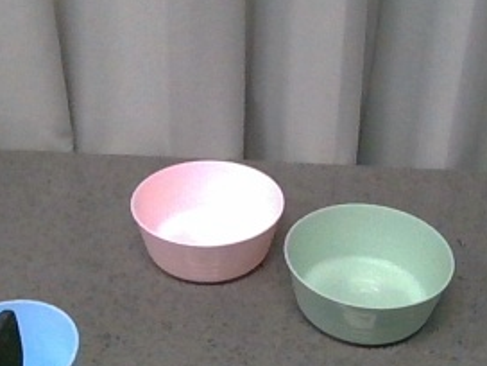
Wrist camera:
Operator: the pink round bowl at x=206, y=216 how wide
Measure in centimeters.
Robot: 11.2
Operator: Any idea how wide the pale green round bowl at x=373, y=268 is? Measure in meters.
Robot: 0.114
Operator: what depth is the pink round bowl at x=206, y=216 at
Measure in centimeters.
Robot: 61.2
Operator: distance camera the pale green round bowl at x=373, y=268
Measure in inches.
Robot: 21.8
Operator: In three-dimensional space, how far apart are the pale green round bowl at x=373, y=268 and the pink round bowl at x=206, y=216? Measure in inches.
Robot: 5.9
